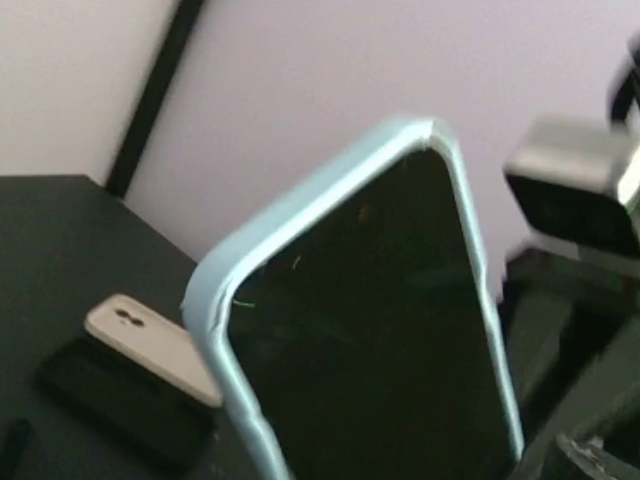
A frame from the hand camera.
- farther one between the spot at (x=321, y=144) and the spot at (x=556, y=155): the spot at (x=321, y=144)
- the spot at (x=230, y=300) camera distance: 4.9 in
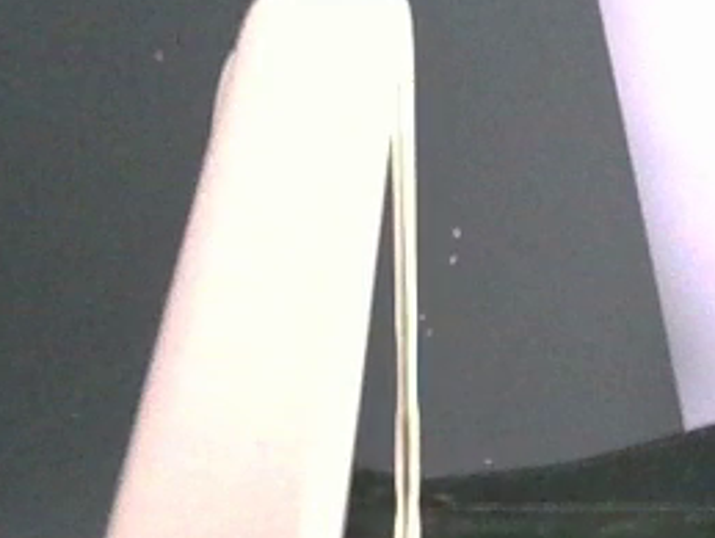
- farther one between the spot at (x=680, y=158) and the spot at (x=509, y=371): the spot at (x=680, y=158)
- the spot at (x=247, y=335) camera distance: 3.9 in
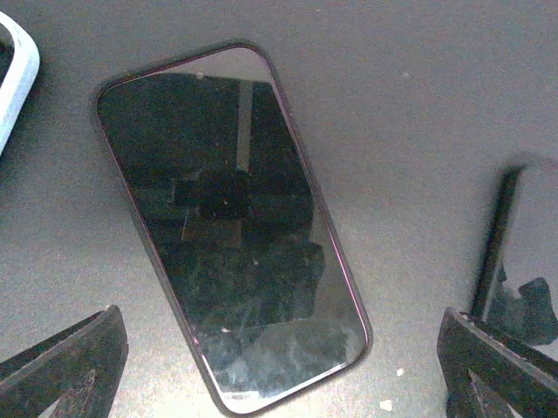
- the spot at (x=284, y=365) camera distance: 6.0 in
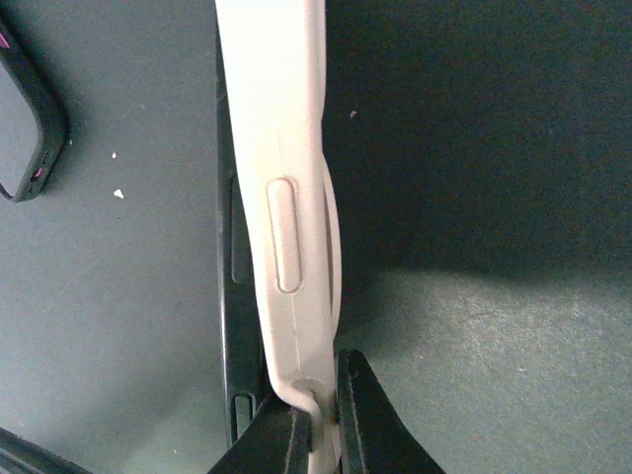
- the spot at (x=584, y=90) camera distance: 3.3 in
